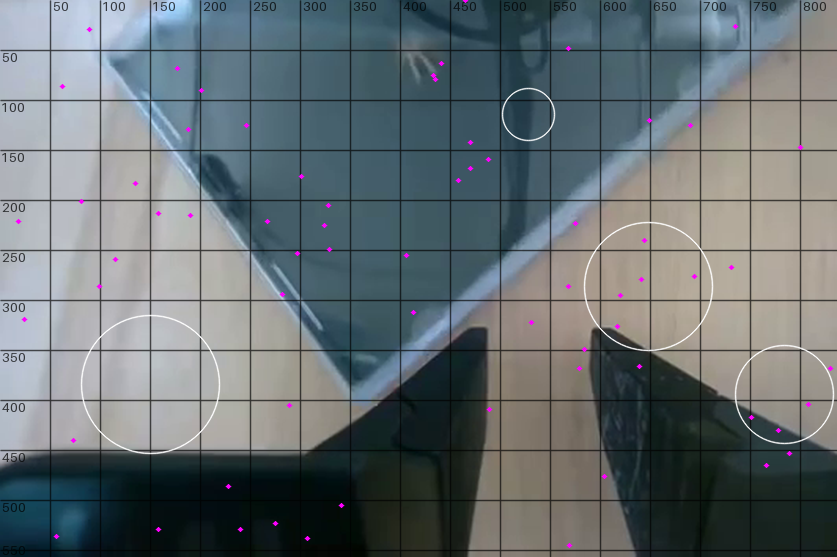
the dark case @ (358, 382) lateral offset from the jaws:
Left: 4 centimeters
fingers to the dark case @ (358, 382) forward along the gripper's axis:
1 centimeter
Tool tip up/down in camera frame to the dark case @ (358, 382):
Down
